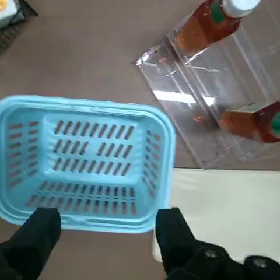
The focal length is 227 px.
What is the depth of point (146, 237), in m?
0.613
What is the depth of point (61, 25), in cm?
52.6
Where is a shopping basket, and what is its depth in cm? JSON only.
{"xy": [81, 163], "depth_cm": 57.5}
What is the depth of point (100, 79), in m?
0.546
